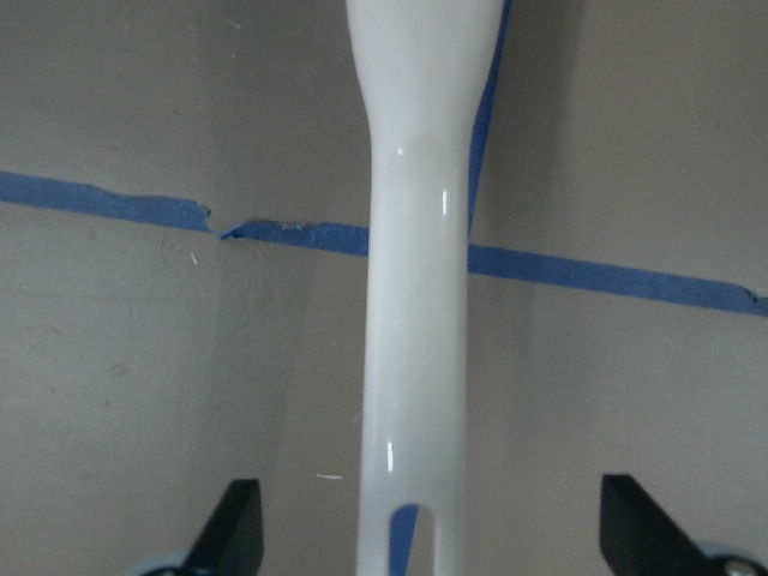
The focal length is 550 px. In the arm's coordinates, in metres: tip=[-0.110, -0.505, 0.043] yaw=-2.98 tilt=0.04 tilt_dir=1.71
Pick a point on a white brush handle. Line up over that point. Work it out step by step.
White brush handle: at (423, 51)
Going straight down, the gripper lands at: (420, 431)
Gap right in the image ≈ -0.002 m
Gap up in the image ≈ 0.117 m
Image right, in the arm's axes = (cos(yaw), sin(yaw)) = (cos(-2.98), sin(-2.98)) = (-0.987, -0.161)
Image up, in the arm's axes = (-sin(yaw), cos(yaw)) = (0.161, -0.987)
Move = gap right × image right + gap up × image up = -0.002 × (-0.987, -0.161) + 0.117 × (0.161, -0.987) = (0.021, -0.115) m
Goal = tip + move = (-0.110, -0.505) + (0.021, -0.115) = (-0.089, -0.620) m
Length of the move = √(0.021² + (-0.115)²) = 0.117 m
Lined up already (within 0.02 m)? 0.117 ≥ 0.02, so no
